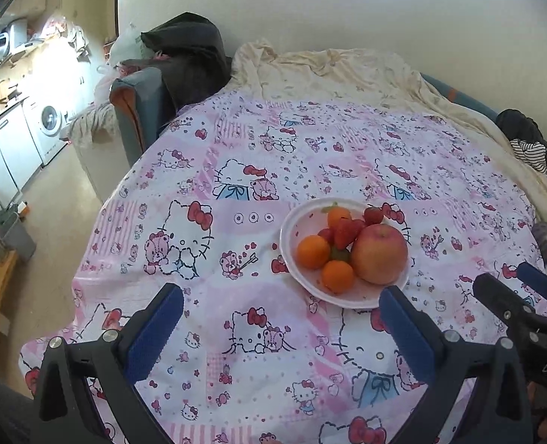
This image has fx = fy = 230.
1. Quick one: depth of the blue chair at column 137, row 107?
Maybe 39.4 cm.
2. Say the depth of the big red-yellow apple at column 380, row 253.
I'd say 25.7 cm.
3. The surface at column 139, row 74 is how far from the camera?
That's 39.8 cm.
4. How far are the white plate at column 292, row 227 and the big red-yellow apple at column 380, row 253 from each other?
Straight line: 13.3 cm.
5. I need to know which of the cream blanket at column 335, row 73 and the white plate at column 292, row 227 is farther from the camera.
The cream blanket is further away.
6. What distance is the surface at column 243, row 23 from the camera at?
About 108.0 cm.
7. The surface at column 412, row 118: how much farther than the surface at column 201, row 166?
The gap is 40.2 cm.
